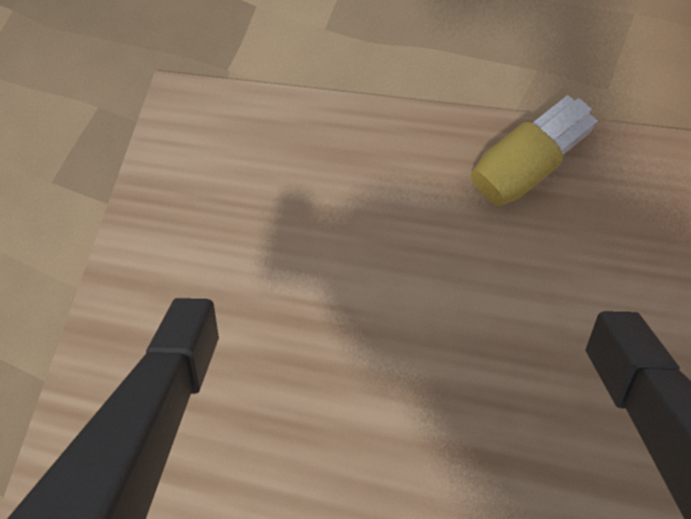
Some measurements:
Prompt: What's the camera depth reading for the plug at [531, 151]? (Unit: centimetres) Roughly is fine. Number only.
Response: 14

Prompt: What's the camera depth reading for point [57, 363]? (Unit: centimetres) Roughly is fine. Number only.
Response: 15

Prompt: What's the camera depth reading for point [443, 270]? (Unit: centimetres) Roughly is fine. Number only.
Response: 14

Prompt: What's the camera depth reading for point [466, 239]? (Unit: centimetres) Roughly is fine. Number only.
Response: 15

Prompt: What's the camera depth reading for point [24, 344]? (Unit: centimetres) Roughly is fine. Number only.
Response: 15

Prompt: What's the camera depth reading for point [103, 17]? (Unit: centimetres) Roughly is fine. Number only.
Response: 19

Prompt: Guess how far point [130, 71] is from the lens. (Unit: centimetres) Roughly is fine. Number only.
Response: 18

